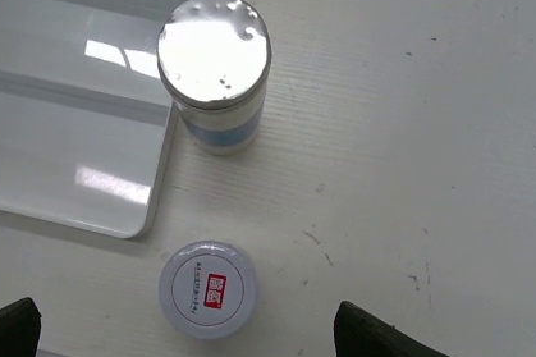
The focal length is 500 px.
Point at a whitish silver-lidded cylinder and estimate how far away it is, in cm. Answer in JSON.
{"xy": [212, 42], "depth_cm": 25.1}
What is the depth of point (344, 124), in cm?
39.3
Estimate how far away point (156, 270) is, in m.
0.408
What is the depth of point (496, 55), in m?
0.382
